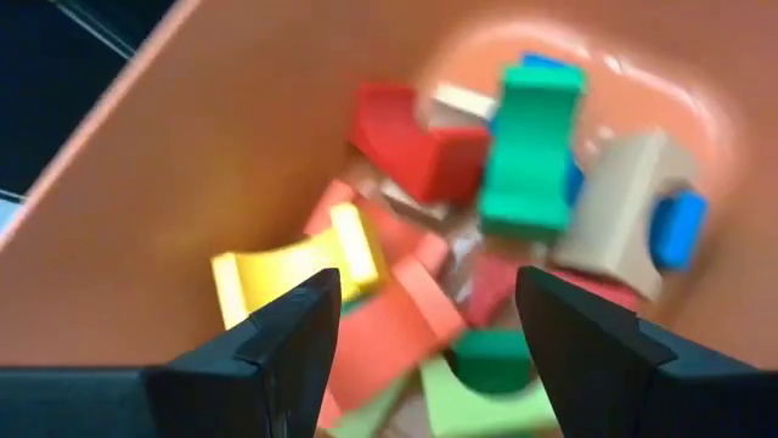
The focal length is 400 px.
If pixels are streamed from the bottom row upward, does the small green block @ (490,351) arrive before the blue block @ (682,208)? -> yes
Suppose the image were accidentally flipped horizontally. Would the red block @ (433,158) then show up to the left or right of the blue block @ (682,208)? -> right
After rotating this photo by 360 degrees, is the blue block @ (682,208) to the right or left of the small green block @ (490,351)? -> right
